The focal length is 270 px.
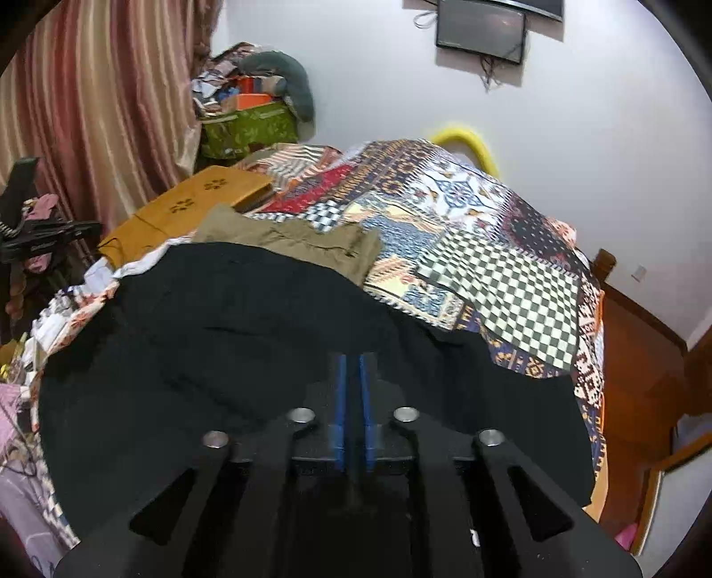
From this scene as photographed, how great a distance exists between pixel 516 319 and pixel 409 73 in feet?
4.32

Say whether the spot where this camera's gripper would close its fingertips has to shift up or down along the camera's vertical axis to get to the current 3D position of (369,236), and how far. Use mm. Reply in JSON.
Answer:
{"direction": "up", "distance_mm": 119}

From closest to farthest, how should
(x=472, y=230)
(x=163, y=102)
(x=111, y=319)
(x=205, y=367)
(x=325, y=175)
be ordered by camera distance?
1. (x=205, y=367)
2. (x=111, y=319)
3. (x=472, y=230)
4. (x=325, y=175)
5. (x=163, y=102)

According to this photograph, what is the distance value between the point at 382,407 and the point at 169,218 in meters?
0.78

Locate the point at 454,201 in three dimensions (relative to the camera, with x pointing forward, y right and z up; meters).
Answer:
(0.508, 0.217, 0.194)

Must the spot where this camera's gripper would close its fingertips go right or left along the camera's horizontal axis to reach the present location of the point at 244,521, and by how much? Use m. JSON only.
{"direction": "left", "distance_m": 0.022}

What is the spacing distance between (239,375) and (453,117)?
1400mm

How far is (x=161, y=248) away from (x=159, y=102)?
142.4 cm

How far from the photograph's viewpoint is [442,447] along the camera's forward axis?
6.0 cm

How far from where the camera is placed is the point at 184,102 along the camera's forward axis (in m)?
1.14

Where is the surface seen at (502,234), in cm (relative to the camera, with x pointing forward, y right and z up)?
(44.7, 28.9, 11.4)

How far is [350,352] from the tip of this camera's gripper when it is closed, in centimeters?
11.9

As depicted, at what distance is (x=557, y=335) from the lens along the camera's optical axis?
0.31 meters

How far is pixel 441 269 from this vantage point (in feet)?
1.13

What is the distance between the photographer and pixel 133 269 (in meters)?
0.38

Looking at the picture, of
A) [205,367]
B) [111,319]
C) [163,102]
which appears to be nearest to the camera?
[205,367]

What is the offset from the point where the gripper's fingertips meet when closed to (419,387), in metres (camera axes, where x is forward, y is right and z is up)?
(0.100, 0.063, -0.045)

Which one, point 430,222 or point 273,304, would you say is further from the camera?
point 430,222

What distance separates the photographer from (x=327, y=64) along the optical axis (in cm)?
113.8

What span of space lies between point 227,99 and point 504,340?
170.0 cm

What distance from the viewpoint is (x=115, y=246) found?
55.3 centimetres

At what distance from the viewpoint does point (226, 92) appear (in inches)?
46.90

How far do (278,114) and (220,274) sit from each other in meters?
1.47

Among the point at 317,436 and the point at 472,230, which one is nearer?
the point at 317,436

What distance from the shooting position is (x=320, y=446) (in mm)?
64

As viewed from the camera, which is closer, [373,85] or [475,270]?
[475,270]

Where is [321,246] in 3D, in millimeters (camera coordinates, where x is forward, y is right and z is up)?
(363, -35, 67)
